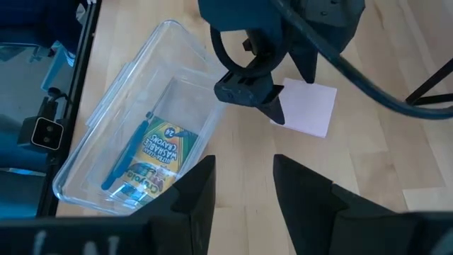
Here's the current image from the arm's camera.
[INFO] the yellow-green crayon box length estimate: 11.1 cm
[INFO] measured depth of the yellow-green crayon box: 31.4 cm
